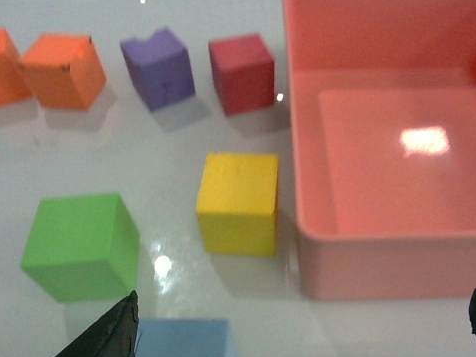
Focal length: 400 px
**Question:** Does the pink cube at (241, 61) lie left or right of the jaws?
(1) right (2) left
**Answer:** (2)

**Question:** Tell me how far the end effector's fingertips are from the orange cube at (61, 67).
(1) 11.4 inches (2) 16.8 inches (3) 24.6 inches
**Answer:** (2)

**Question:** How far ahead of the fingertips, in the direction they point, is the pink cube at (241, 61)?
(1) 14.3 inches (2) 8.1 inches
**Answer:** (1)

